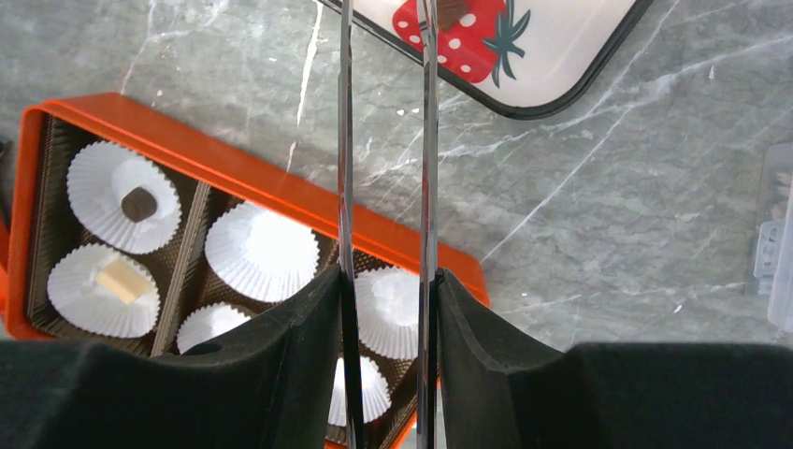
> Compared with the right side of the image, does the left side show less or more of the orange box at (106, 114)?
more
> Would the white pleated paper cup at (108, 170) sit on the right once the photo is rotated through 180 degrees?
yes
